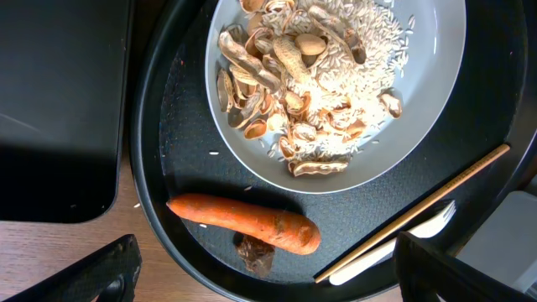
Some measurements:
If this photo were printed on thin paper and viewed from the back against a light, which side would the plate at x=436, y=91 be on, right or left? -> Left.
Suppose someone pokes the plate at x=436, y=91 so it slides left in the picture; does it go away from the centre or toward the centre of the frame? -> Toward the centre.
